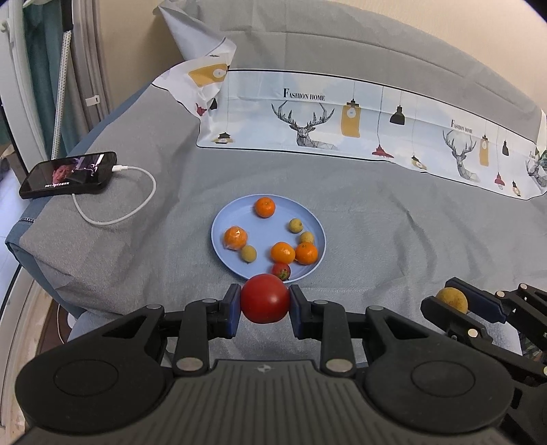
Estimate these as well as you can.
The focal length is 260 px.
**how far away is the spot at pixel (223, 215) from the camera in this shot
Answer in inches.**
17.9 in

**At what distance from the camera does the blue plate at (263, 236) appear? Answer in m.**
0.454 m

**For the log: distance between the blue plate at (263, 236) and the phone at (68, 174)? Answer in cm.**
33.8 cm

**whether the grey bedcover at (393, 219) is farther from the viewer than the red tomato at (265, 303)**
yes

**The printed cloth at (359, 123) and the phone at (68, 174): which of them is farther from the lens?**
the printed cloth

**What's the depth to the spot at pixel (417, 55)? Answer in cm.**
56.6 cm

